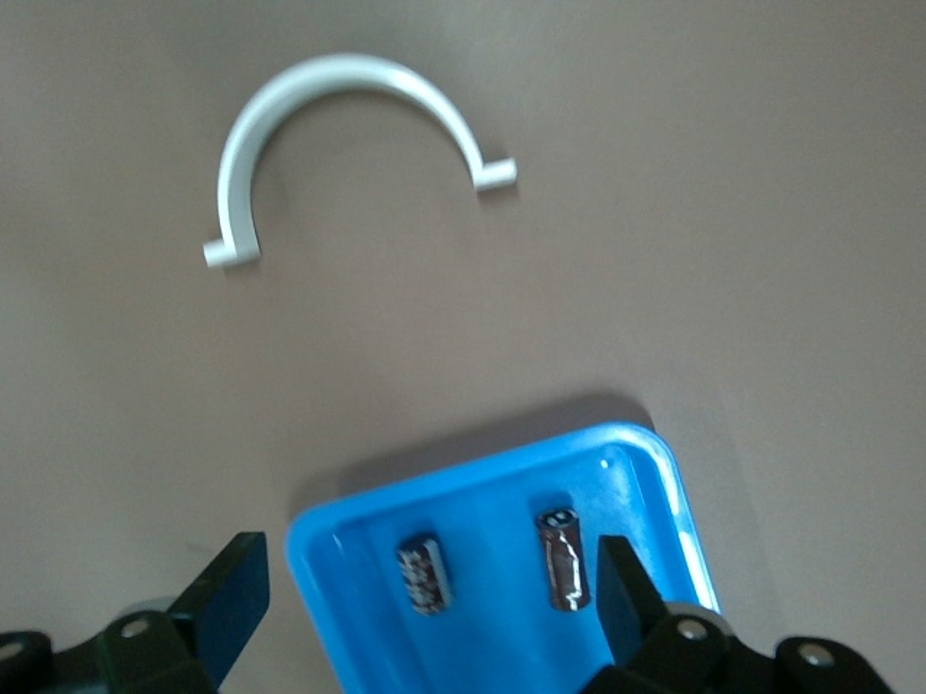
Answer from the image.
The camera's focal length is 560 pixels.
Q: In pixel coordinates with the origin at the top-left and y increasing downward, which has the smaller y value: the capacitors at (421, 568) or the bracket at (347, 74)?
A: the bracket
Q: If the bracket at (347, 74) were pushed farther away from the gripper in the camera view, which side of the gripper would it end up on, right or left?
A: left
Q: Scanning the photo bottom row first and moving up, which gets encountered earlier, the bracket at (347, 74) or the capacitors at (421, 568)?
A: the capacitors
